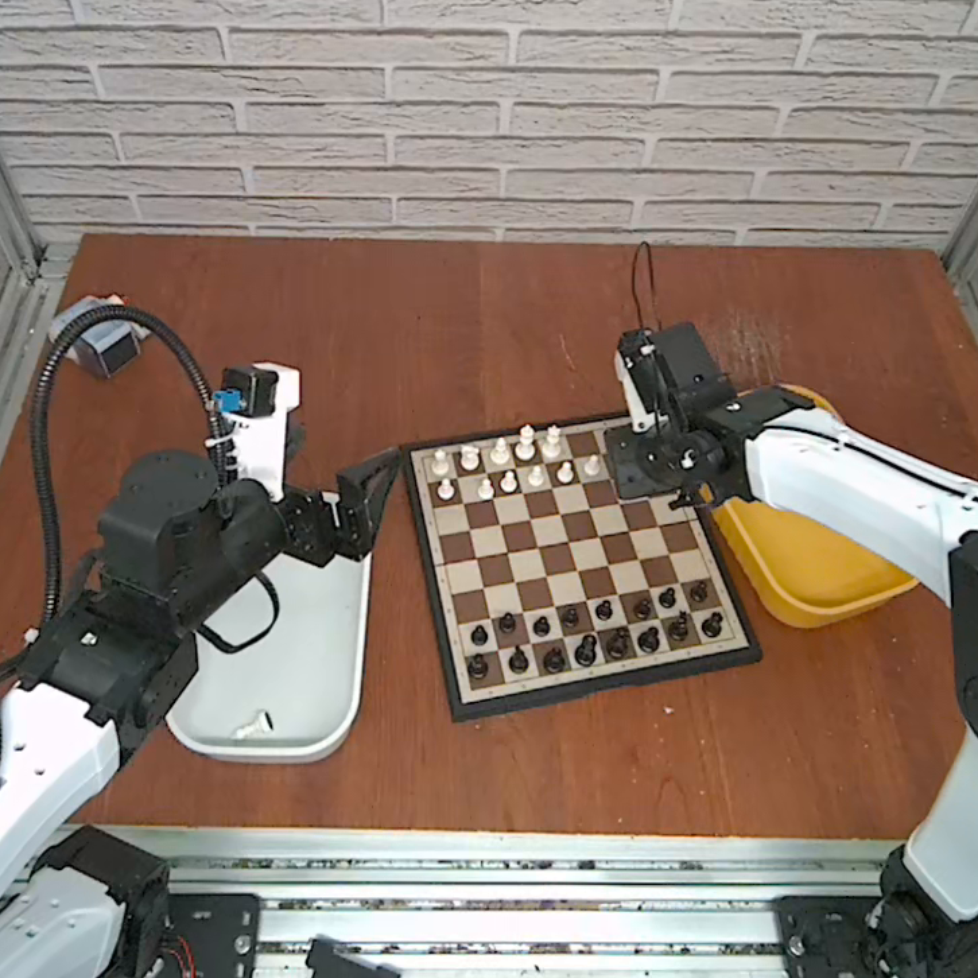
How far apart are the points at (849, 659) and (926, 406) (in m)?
0.357
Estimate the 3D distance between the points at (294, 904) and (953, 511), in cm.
58.9
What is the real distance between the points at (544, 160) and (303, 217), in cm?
31.4
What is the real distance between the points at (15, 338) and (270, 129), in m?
0.402
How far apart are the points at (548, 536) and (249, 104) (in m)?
0.592
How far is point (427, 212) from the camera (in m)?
1.235
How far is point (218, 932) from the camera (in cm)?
75.5
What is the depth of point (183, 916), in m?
0.761
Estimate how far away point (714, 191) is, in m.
1.221
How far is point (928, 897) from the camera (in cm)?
65.7
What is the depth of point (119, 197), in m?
1.220
